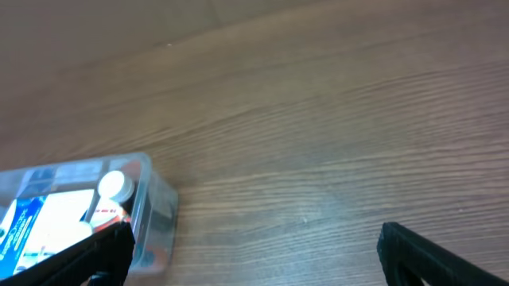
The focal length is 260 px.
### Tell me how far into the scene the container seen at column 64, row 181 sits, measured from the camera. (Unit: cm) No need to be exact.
37 centimetres

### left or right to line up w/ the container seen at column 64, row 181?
left

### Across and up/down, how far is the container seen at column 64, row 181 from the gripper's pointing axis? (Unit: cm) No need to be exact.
27 centimetres left; 13 centimetres down

